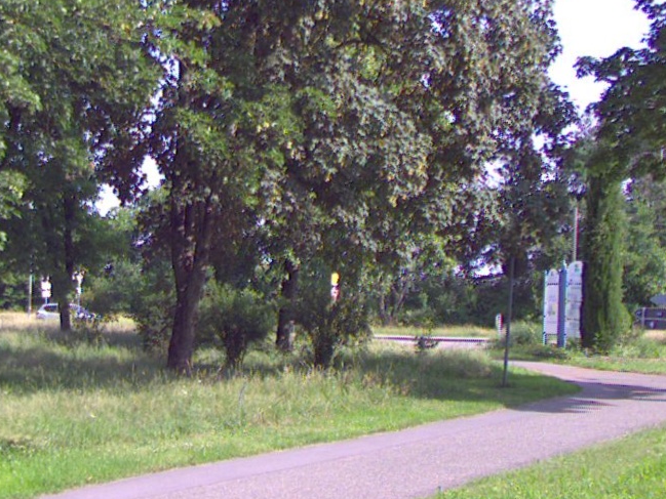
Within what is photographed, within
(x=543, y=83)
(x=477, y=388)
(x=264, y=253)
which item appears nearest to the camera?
(x=543, y=83)

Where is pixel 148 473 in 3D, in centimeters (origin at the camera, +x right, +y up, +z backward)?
(-162, -193, -894)

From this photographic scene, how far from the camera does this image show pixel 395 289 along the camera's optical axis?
65926 mm

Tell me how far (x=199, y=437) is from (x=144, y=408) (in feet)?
4.65

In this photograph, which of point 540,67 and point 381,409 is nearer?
point 381,409

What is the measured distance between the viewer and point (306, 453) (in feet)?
35.2

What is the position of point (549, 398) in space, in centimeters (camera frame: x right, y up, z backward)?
(344, -240, -1824)

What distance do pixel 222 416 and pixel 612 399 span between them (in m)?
8.35

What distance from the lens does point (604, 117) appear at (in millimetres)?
22714

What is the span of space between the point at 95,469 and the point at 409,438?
4.73 m

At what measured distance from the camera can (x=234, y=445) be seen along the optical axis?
10.7 metres

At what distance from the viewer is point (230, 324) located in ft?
74.6

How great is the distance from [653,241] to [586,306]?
34.8 meters

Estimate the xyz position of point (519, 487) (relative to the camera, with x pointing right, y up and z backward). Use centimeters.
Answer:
(146, -187, -883)

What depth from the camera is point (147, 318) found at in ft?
81.0

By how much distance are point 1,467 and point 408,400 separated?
29.2 ft

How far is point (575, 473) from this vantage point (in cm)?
971

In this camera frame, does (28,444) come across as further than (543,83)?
No

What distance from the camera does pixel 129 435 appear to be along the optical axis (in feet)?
35.9

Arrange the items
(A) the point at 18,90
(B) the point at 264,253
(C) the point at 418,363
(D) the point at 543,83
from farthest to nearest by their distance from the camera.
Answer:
1. (B) the point at 264,253
2. (C) the point at 418,363
3. (D) the point at 543,83
4. (A) the point at 18,90

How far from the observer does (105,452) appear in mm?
9543

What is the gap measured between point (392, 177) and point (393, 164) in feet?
0.81

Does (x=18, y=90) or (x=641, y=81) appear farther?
(x=641, y=81)
